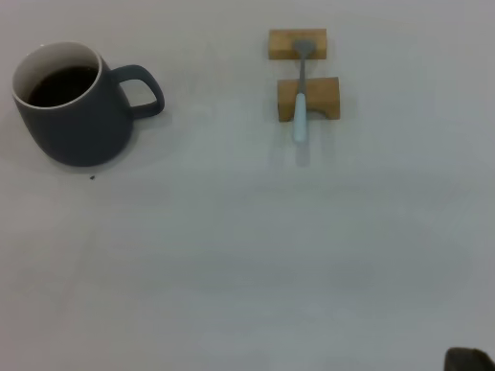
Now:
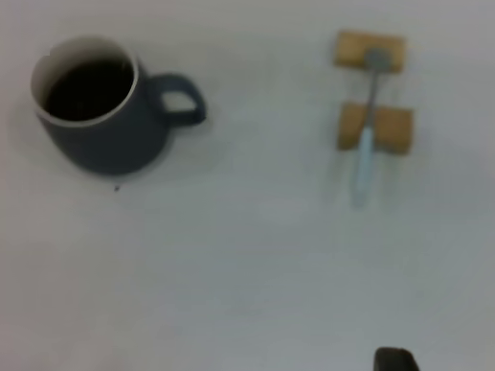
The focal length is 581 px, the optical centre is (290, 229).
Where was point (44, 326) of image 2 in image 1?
[37, 293]
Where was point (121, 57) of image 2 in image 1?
[88, 58]
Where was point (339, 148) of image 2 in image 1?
[280, 120]
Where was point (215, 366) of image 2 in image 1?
[194, 303]
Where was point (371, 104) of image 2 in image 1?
[302, 79]
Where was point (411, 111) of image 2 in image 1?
[336, 78]
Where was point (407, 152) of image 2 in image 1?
[338, 117]
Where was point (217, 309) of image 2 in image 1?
[191, 258]
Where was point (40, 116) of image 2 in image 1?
[19, 104]
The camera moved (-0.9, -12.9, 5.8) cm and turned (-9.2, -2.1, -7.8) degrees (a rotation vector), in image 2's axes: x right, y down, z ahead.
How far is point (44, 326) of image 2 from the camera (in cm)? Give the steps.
In image 1: (37, 293)
Lens distortion: small
Corrected for the turn = (37, 293) rotated by (9.2, 2.1, 7.8) degrees = (62, 166)
Parallax in y = 166 - 326 = -160 px
Pixels from centre = 166 - 229 = -63 px
Depth = (focal length · move down - pixels from centre · move ahead) / parallax = (581 · (-12.9) - (-63) · 5.8) / (-160) = (-7494.9 - (-365.4)) / (-160) = -7129.5 / (-160) = 44.6 cm
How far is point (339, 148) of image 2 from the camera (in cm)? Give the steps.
In image 1: (280, 120)
Lens distortion: small
Corrected for the turn = (280, 120) rotated by (9.2, 2.1, 7.8) degrees = (323, 21)
Parallax in y = 21 - 148 = -127 px
Pixels from centre = 21 - 229 = -208 px
Depth = (focal length · move down - pixels from centre · move ahead) / parallax = (581 · (-12.9) - (-208) · 5.8) / (-127) = (-7494.9 - (-1206.4)) / (-127) = -6288.5 / (-127) = 49.5 cm
